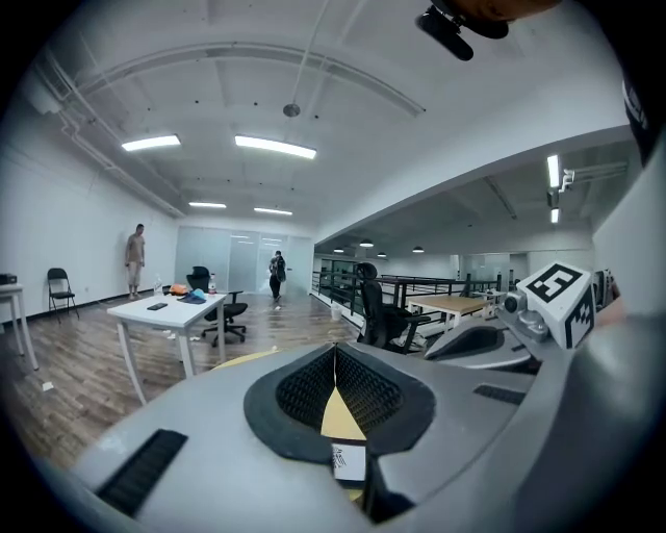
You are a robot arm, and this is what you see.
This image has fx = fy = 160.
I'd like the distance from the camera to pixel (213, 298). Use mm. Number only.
1230
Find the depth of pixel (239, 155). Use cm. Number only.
299.0
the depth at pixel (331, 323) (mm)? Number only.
3137
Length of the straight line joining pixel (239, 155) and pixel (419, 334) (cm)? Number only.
480.4
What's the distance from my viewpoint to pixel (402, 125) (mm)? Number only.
1942
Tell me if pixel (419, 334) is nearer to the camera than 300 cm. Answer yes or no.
yes
